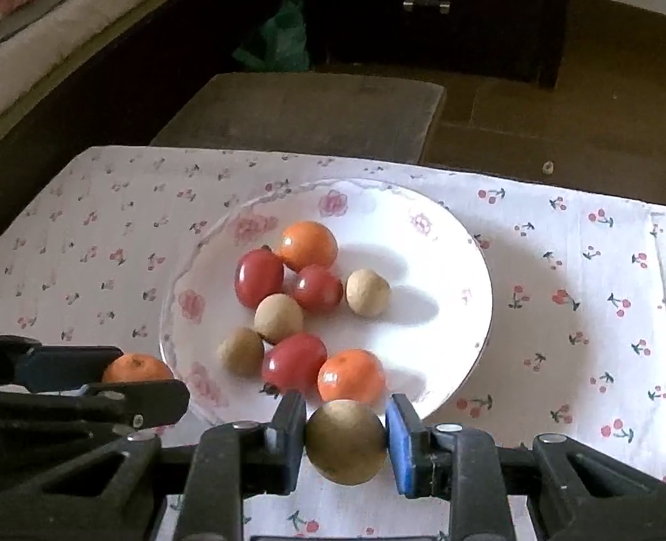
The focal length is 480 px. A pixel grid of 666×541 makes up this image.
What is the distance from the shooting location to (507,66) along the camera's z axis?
893 mm

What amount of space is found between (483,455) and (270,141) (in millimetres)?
398

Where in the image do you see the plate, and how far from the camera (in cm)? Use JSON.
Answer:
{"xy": [441, 257], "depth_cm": 28.4}

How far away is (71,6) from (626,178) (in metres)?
0.872

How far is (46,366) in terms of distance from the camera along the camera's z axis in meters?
0.169

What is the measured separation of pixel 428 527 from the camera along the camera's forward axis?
0.669ft

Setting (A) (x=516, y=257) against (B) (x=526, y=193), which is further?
(B) (x=526, y=193)

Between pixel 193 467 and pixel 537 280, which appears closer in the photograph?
pixel 193 467

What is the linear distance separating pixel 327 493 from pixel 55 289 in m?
0.268

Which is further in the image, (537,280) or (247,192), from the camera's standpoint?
(247,192)

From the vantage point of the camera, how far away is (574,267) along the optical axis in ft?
0.935

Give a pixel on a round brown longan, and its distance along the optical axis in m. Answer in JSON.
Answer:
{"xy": [347, 442], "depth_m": 0.118}

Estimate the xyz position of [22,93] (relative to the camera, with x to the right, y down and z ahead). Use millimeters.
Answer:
(-331, -193, 410)

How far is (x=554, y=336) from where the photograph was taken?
0.847 ft

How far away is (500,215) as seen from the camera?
0.318 m

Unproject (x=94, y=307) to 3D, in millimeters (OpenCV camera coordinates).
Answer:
(-176, 25, 323)

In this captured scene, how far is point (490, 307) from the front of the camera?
0.236 metres

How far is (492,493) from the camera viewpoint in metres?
0.068

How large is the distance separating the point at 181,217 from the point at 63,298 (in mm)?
116
